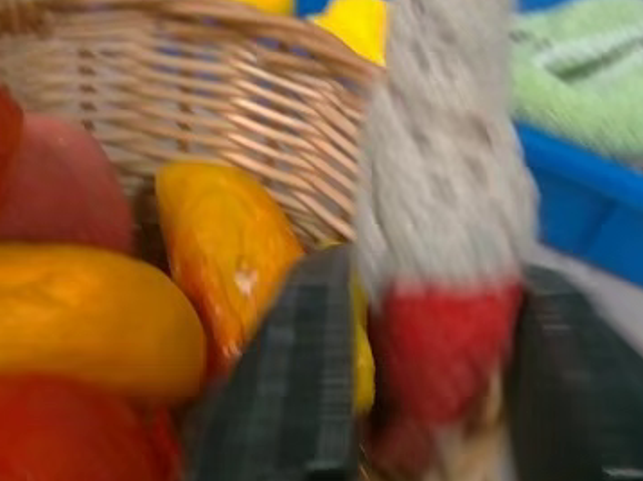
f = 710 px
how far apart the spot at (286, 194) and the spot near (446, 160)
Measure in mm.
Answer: Approximately 167 mm.
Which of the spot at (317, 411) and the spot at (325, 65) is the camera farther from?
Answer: The spot at (325, 65).
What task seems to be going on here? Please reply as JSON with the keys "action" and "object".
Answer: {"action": "gripping or moving", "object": "fuzzy grey and red item"}
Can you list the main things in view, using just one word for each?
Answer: Basket, produce, plush, gripper, bin, cloth
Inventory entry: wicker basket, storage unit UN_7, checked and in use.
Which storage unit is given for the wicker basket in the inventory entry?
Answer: Storage unit UN_7
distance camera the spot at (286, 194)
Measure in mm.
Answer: Approximately 243 mm.
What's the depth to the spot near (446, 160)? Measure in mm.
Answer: Approximately 77 mm.
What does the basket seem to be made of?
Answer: It looks like it is woven from wicker or a similar natural material.
